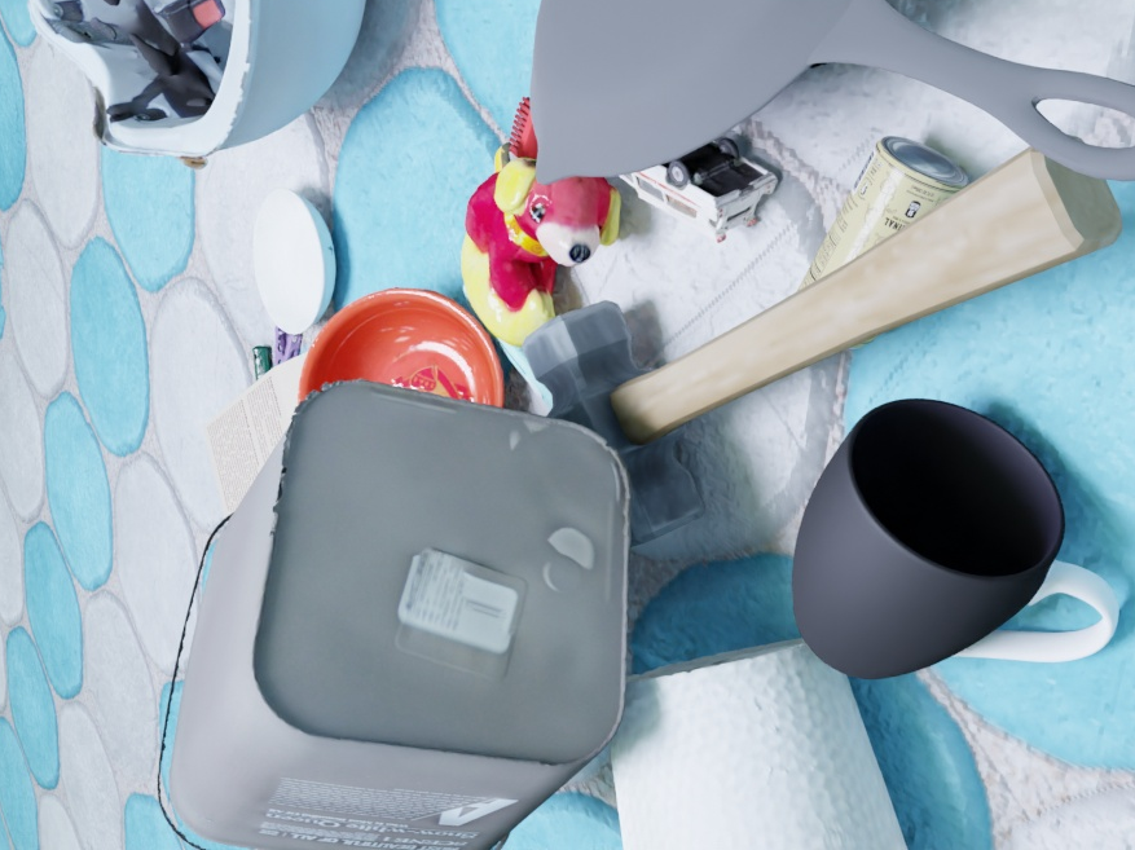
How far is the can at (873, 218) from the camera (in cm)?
47.7
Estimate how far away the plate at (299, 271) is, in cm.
85.5
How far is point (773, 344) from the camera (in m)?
0.45
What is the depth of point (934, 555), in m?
0.42
